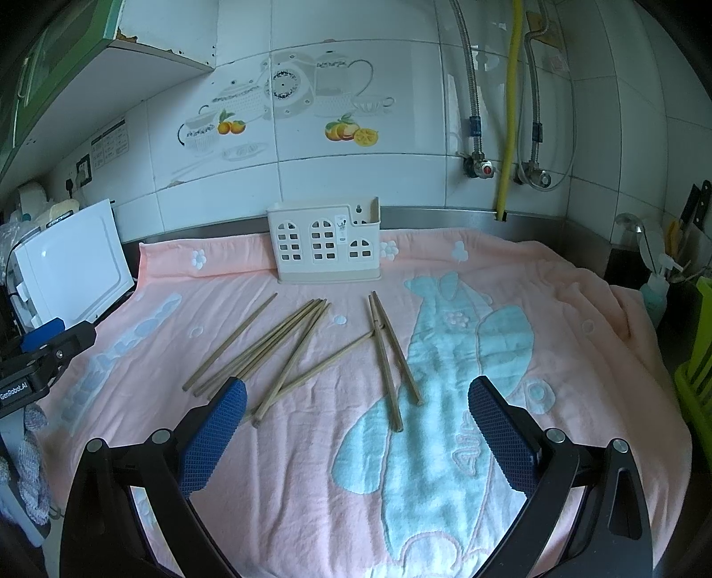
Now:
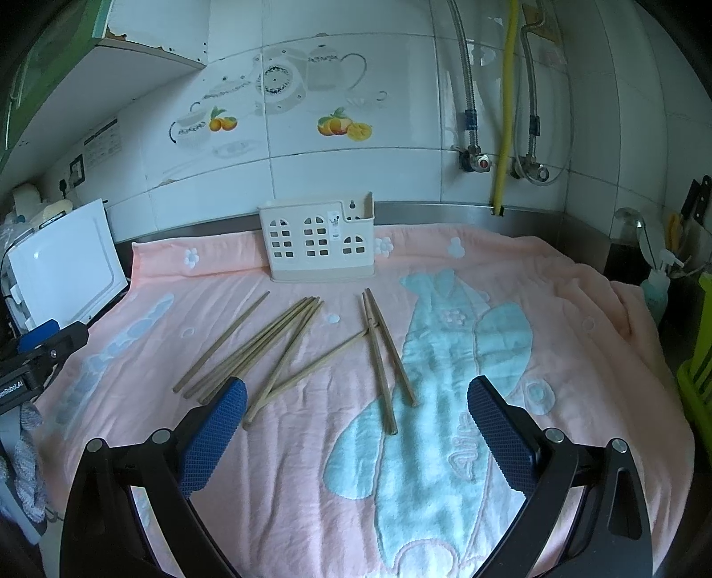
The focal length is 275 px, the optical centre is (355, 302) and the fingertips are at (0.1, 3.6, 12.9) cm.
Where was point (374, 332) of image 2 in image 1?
[380, 334]
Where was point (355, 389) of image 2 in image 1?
[362, 387]
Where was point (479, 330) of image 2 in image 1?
[482, 332]
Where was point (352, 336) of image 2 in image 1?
[359, 337]
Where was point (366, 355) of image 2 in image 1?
[372, 356]
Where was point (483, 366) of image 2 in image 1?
[485, 366]
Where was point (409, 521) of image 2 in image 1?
[415, 514]
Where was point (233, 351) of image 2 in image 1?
[243, 351]
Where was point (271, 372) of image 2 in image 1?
[281, 371]
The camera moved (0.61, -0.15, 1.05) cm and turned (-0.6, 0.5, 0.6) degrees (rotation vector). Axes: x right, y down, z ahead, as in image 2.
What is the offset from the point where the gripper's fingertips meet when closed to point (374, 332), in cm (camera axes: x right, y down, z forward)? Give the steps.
Same point in image 1: (380, 334)
Lens distortion: small
With the camera's turn undone = (380, 334) rotated by (0.6, -0.5, -0.6) degrees = (378, 331)
Parallax in x = 378 - 374 = 4 px, too small to triangulate
Depth ~ 35.1 cm
Right of the camera ~ 2.6 cm
Down from the camera ~ 3.9 cm
From the fingertips = (right, down, depth) - fingertips = (2.6, 3.9, 35.1) - (0.1, 3.6, 12.9) = (2.5, 0.3, 22.2) cm
Is that point where the fingertips would close? no
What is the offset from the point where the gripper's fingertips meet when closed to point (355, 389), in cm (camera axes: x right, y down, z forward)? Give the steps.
Same point in image 1: (362, 387)
Lens distortion: small
With the camera's turn undone = (362, 387) rotated by (0.6, -0.5, -0.6) degrees = (360, 384)
Parallax in x = 360 - 355 = 5 px, too small to triangulate
Depth ~ 27.5 cm
Right of the camera ~ 0.1 cm
Down from the camera ~ 9.0 cm
From the fingertips = (right, down, depth) - fingertips = (0.1, 9.0, 27.5) - (0.1, 3.6, 12.9) = (0.0, 5.4, 14.6) cm
Is that point where the fingertips would close? no
